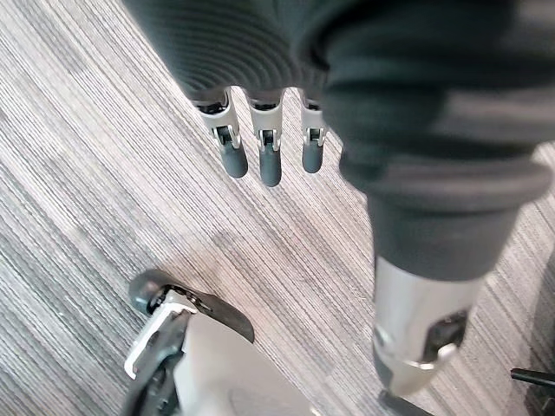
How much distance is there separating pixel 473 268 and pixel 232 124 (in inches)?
4.72

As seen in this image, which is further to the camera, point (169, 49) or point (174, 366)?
point (174, 366)

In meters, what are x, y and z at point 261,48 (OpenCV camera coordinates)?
(-0.006, -0.040, 0.063)

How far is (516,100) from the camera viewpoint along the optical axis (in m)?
0.04

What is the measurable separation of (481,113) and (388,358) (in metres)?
0.06

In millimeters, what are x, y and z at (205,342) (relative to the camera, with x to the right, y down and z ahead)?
(-44, 70, 144)

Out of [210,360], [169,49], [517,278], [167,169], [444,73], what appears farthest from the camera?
[517,278]

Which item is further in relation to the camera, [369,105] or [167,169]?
[167,169]

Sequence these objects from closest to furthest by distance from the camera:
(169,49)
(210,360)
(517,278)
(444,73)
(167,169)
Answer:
(444,73), (169,49), (210,360), (167,169), (517,278)

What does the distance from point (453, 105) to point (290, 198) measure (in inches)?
15.91

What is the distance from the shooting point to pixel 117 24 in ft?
1.34

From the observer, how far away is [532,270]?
620mm

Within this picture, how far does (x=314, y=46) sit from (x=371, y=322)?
0.48 meters

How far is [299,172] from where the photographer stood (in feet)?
1.52

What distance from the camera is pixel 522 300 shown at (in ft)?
1.93

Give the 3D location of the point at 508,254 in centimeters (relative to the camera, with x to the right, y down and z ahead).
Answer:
(51.4, 9.1, 59.8)

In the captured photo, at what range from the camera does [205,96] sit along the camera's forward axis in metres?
0.09

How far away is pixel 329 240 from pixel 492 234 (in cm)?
40.8

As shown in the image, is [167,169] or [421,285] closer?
[421,285]

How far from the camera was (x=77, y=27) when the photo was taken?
1.276ft

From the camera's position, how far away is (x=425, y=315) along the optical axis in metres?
0.06

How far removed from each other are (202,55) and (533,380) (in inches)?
30.98

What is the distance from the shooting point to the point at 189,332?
0.507ft
